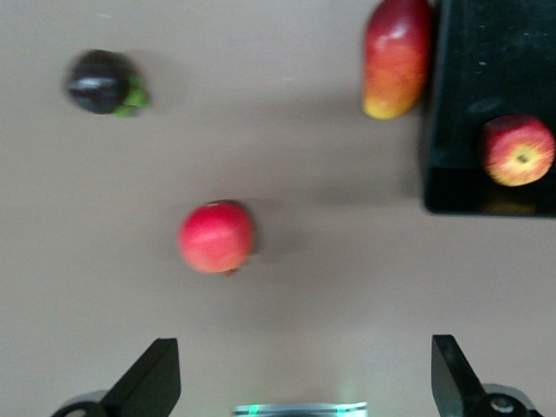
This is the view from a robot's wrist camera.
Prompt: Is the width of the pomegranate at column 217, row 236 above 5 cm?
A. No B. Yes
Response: B.

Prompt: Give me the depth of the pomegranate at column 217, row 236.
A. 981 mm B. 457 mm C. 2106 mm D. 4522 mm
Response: B.

